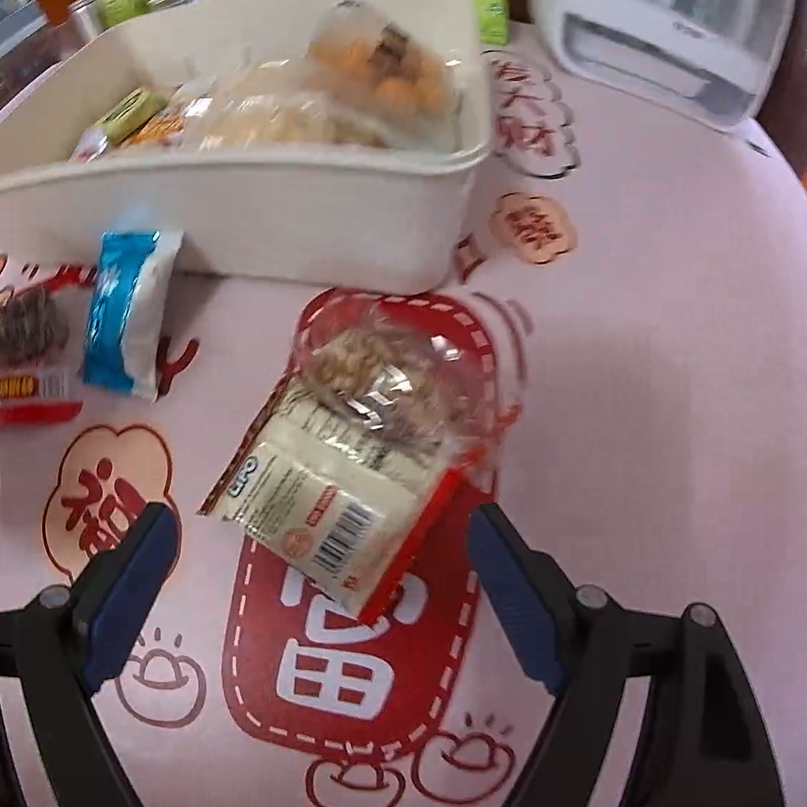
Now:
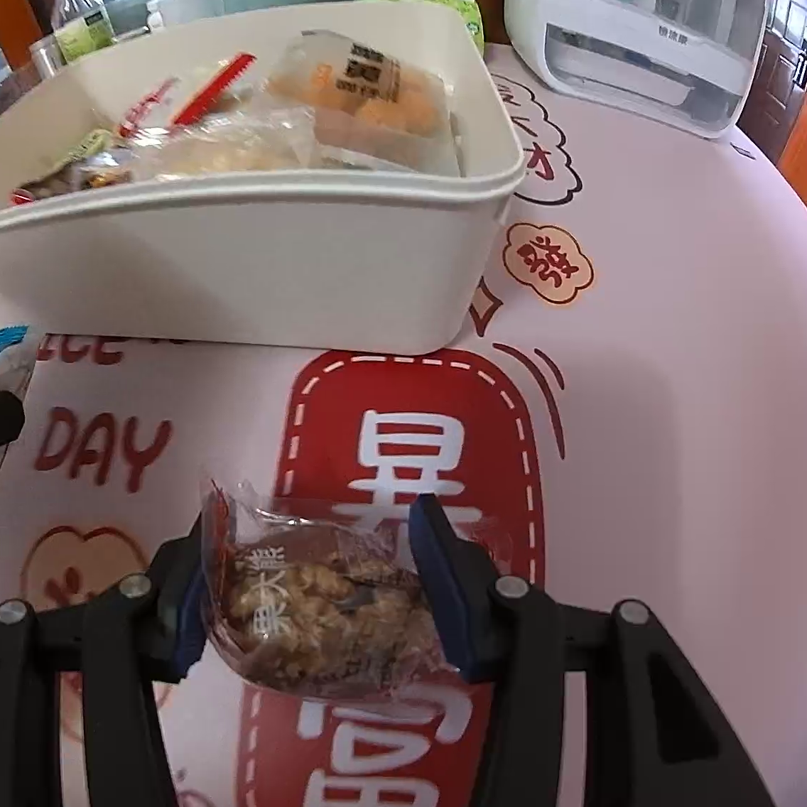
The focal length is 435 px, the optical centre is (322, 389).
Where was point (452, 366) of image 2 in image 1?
[433, 308]
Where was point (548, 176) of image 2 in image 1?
[548, 152]
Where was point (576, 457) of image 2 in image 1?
[536, 393]
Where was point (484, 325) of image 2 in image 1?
[467, 276]
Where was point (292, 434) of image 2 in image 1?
[296, 354]
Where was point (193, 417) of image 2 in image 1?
[217, 337]
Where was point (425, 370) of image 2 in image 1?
[409, 309]
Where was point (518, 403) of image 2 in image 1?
[488, 342]
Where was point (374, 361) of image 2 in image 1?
[369, 299]
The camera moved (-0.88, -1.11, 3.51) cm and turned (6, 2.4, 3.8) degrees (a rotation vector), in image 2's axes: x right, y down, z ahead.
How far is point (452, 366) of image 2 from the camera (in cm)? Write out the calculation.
Match in image 1: (433, 308)
Lens distortion: small
Corrected for the turn = (433, 308) rotated by (-6, -2.4, -3.8) degrees = (408, 349)
Parallax in x = 408 - 452 = -44 px
Pixels from centre = 408 - 322 = 86 px
Depth = (focal length · move right - pixels from centre · move ahead) / parallax = (435 · (-0.88) - 86 · 3.51) / (-44) = (-382.8 - 301.86) / (-44) = -684.66 / (-44) = 15.6 cm
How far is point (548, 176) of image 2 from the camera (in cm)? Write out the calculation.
Match in image 1: (548, 152)
Lens distortion: too large to triangulate
Depth ≈ 22.1 cm
